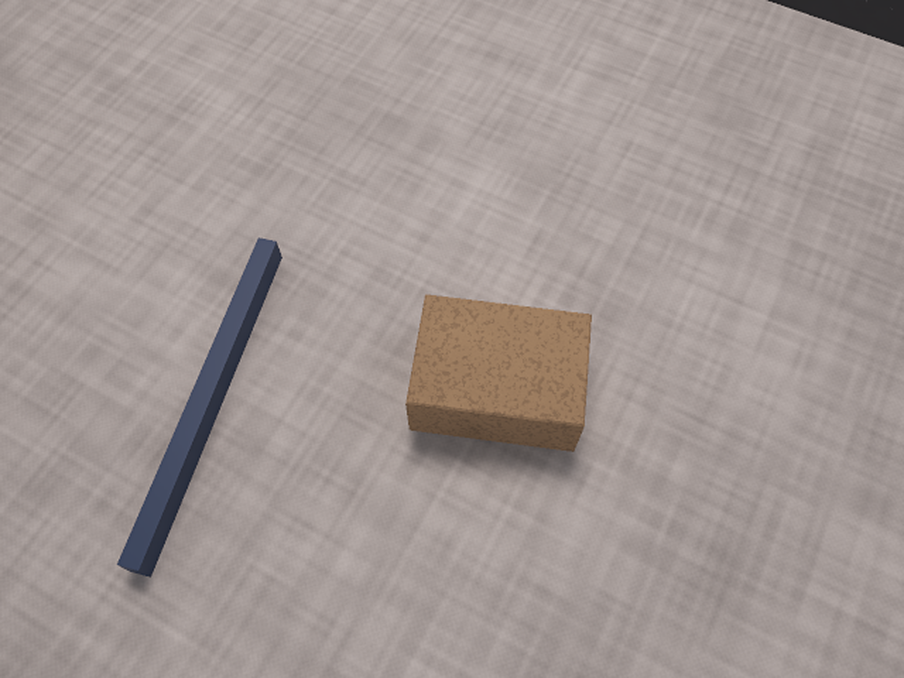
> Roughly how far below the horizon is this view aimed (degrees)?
63
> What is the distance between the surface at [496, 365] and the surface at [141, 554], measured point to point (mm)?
157
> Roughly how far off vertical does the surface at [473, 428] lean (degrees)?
0
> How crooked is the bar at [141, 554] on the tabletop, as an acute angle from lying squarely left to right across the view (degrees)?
76
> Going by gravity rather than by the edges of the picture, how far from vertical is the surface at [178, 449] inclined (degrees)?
89
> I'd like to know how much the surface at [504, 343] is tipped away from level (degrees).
0
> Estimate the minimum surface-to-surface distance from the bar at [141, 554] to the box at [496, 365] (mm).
78
